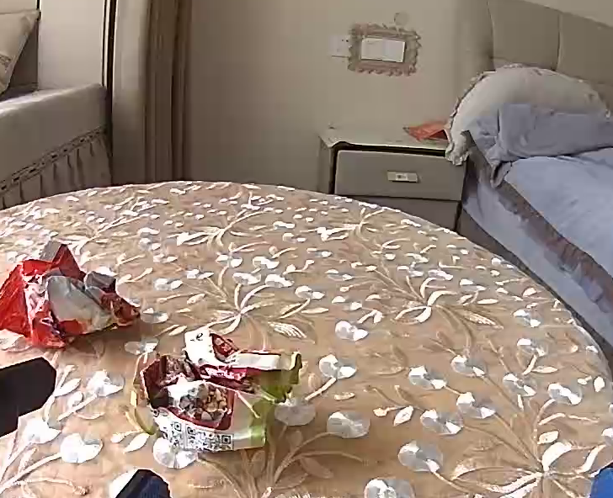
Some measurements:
the point at 151,65–the point at 252,20 distance (m)	0.513
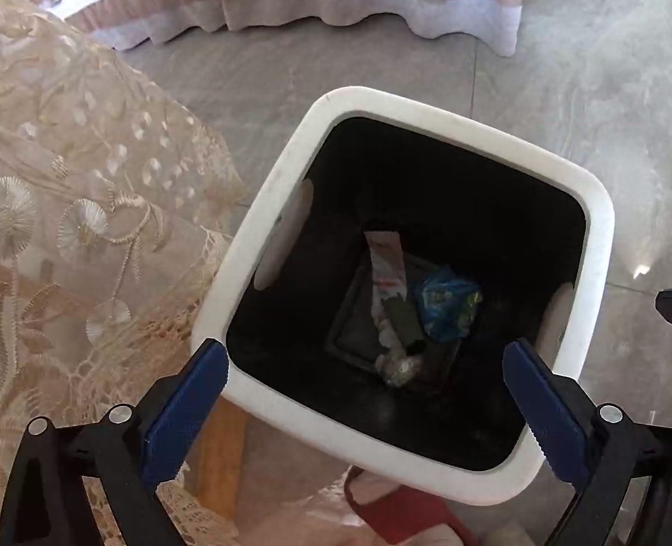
the point at 260,168–the point at 242,405 distance (m)	0.448
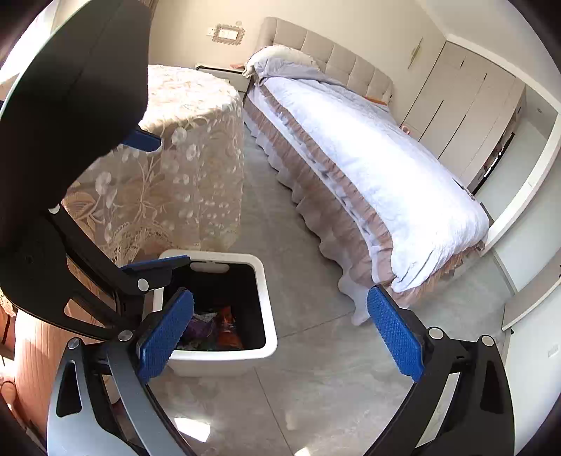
the point at 211,330–the point at 204,389 distance (m)	0.177
